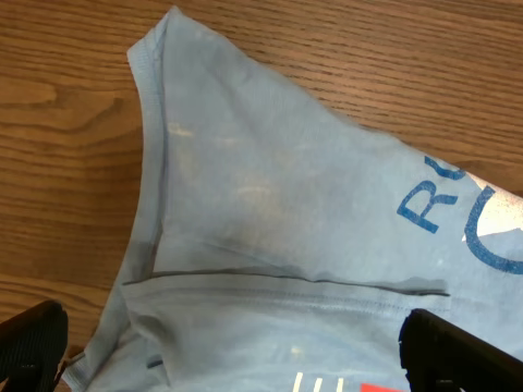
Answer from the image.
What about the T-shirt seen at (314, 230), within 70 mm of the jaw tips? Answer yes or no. No
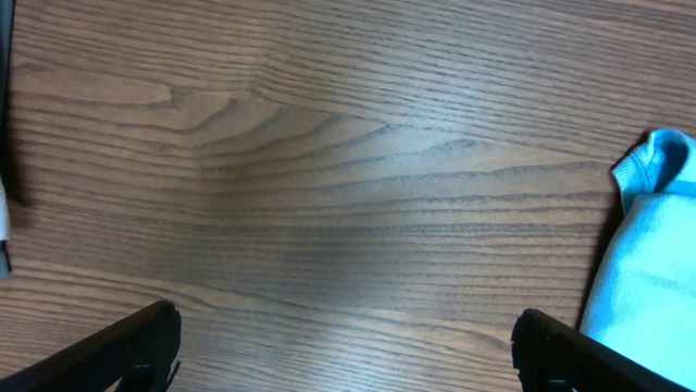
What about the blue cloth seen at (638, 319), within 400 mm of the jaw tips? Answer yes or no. Yes
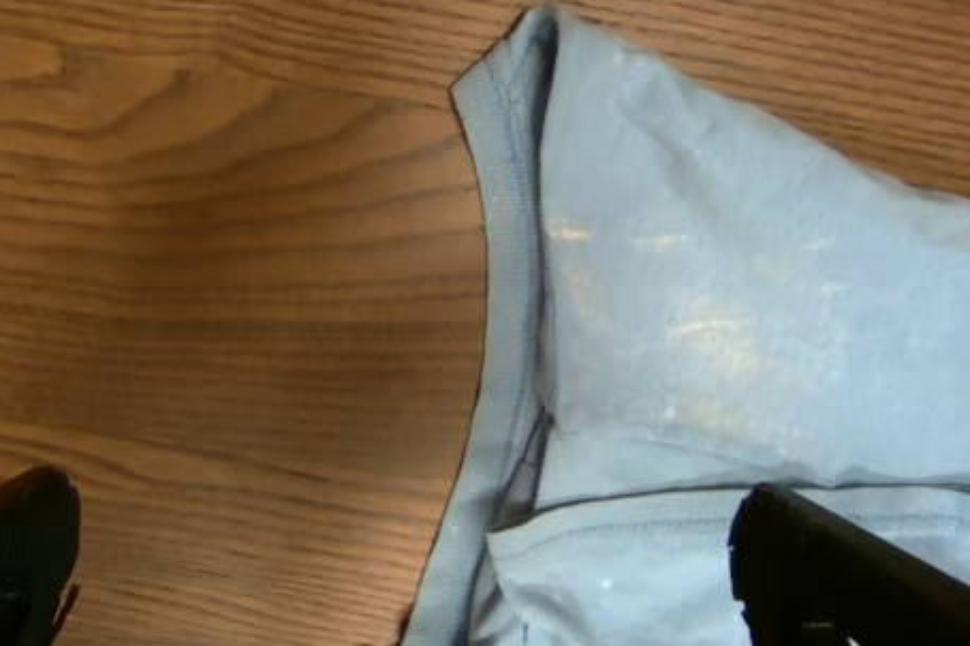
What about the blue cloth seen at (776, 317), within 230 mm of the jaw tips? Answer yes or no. Yes
